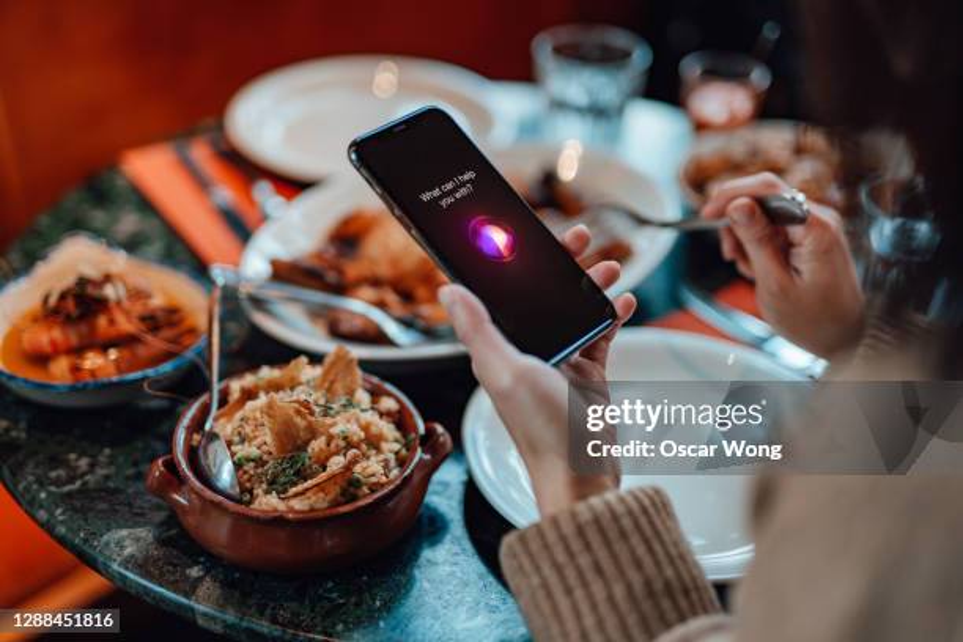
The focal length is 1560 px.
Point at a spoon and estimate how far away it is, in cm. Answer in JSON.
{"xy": [324, 302], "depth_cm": 95.6}
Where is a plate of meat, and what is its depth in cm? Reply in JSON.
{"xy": [409, 277], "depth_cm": 100.6}
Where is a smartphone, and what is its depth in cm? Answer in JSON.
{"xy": [483, 233], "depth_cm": 78.2}
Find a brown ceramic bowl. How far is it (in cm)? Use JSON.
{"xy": [298, 526], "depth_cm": 74.3}
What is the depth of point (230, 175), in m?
1.14
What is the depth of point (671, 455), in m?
0.86
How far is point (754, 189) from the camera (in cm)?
88.8
